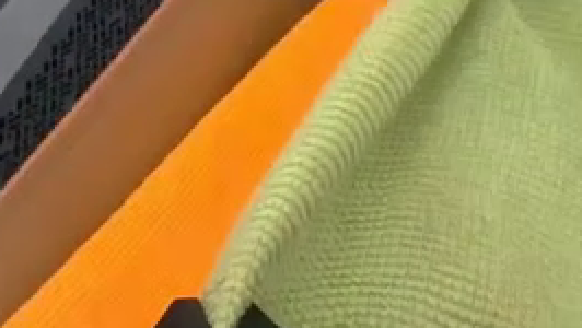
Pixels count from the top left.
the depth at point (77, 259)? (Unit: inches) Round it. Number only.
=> 8
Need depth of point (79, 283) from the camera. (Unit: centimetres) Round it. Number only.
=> 20
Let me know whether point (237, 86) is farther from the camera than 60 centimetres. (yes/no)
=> no
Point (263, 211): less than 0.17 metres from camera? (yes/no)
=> yes
